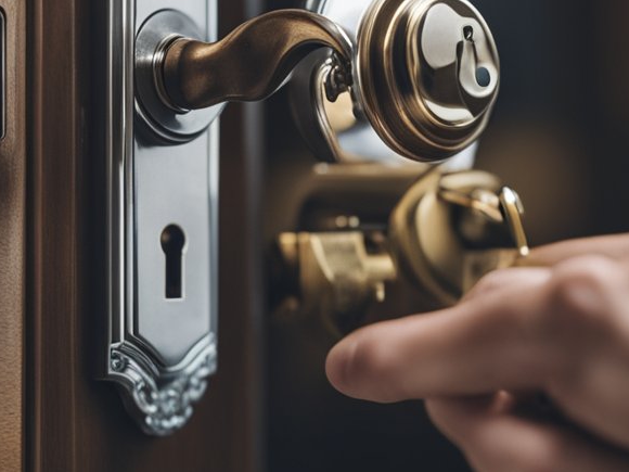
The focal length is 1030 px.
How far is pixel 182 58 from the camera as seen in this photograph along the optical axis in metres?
0.36

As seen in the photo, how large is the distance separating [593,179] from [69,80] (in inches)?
18.8

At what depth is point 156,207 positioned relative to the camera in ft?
1.21

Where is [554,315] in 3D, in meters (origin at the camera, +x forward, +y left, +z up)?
(0.28, -0.06, -0.02)

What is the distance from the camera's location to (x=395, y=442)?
57cm

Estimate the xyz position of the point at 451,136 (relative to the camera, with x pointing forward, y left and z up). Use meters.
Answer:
(0.33, -0.04, 0.03)

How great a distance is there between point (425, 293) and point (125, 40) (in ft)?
0.57

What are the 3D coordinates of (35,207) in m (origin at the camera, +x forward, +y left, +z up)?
(0.34, 0.09, 0.01)

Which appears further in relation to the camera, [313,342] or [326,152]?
[313,342]

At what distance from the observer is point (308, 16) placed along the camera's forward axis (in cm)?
32

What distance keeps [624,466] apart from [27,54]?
0.73 ft

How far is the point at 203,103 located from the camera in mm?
359

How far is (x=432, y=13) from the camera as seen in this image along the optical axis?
32 centimetres

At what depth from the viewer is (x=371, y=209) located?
45cm

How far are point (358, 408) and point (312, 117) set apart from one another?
0.74 ft

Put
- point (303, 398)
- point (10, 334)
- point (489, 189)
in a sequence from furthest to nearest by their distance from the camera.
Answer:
point (303, 398), point (489, 189), point (10, 334)

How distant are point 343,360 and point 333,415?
229 millimetres

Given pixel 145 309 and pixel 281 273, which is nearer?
pixel 145 309

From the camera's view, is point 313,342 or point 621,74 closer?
point 313,342

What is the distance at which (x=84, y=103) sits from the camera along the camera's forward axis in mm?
349

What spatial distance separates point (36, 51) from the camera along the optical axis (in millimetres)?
336

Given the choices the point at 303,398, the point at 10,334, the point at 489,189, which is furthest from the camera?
the point at 303,398

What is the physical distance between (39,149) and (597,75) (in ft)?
1.62
